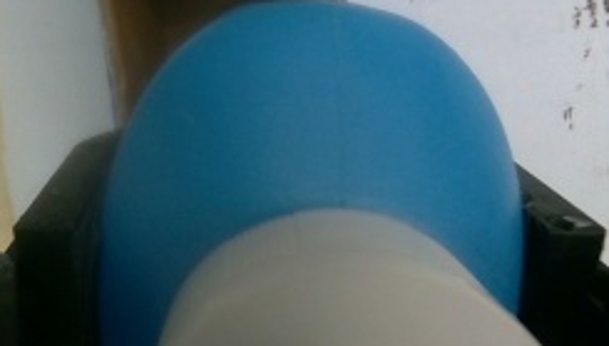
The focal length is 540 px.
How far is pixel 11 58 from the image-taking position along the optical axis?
1.201 ft

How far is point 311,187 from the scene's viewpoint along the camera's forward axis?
0.070 metres

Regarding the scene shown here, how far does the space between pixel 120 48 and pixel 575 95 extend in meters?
0.337

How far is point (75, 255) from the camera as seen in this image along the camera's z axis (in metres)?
0.071

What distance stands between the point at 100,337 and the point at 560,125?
1.350ft

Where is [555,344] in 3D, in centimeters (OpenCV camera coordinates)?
(3.7, 2.5, 8.8)

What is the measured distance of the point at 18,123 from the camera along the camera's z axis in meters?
0.379

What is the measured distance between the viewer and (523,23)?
0.400 metres

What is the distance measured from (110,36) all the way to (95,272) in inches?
6.31

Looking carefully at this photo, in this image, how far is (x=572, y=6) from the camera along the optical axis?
1.316 feet

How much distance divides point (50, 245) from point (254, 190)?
0.095 ft

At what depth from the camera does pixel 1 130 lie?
15.11 inches

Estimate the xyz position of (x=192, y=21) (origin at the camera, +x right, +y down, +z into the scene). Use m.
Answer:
(-0.078, -0.106, 0.364)

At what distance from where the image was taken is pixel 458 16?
39.2 cm

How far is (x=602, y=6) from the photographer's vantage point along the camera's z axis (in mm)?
404

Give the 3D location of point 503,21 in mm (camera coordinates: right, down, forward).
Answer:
(138, -108, 397)
